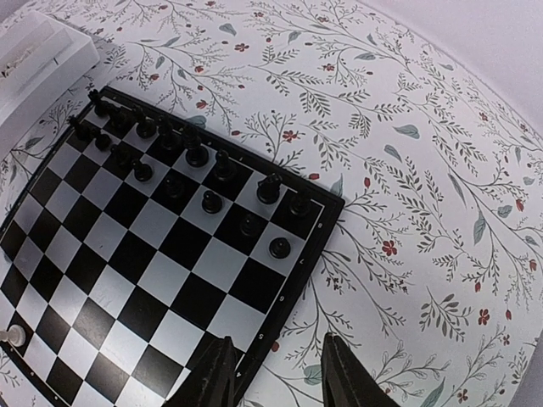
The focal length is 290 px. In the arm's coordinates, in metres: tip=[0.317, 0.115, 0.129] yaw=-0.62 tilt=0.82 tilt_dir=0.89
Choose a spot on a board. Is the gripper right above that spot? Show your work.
Board: pixel (125, 280)
Going straight down, the gripper lands at: (266, 330)
Gap right in the picture ≈ -0.109 m
Gap up in the picture ≈ 0.033 m
Picture right, in the arm's axes = (cos(yaw), sin(yaw)) = (cos(-0.62), sin(-0.62)) = (0.814, -0.581)
Picture up, in the arm's axes = (-sin(yaw), cos(yaw)) = (0.581, 0.814)
Move = gap right × picture right + gap up × picture up = -0.109 × (0.814, -0.581) + 0.033 × (0.581, 0.814) = (-0.070, 0.090) m
Target = tip + move = (0.317, 0.115) + (-0.070, 0.090) = (0.247, 0.205) m
Distance to move = √((-0.070)² + 0.090²) = 0.114 m
Lined up (within 0.02 m)? 0.114 ≥ 0.02, so no
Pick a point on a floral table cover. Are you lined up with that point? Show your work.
Floral table cover: pixel (425, 280)
Going straight down, the gripper lands at: (266, 330)
Gap right in the picture ≈ 0.141 m
Gap up in the picture ≈ 0.030 m
Picture right, in the arm's axes = (cos(yaw), sin(yaw)) = (cos(-0.62), sin(-0.62)) = (0.814, -0.581)
Picture up, in the arm's axes = (-sin(yaw), cos(yaw)) = (0.581, 0.814)
Move = gap right × picture right + gap up × picture up = 0.141 × (0.814, -0.581) + 0.030 × (0.581, 0.814) = (0.132, -0.058) m
Target = tip + move = (0.317, 0.115) + (0.132, -0.058) = (0.449, 0.057) m
Distance to move = √(0.132² + (-0.058)²) = 0.144 m
Lined up (within 0.02 m)? 0.144 ≥ 0.02, so no
